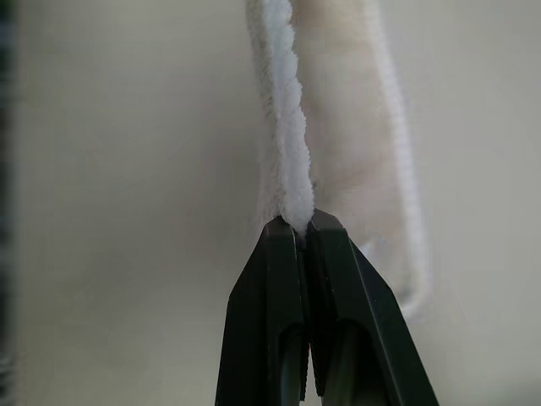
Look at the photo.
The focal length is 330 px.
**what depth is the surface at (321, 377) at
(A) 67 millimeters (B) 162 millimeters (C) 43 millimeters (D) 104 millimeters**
(A)

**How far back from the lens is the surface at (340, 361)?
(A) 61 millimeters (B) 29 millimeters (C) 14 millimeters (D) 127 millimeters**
(A)

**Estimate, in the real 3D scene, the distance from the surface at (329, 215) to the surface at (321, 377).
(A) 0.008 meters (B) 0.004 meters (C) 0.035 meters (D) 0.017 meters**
(C)

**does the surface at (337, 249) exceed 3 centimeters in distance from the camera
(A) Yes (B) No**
(A)

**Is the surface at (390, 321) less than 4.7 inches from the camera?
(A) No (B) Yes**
(B)

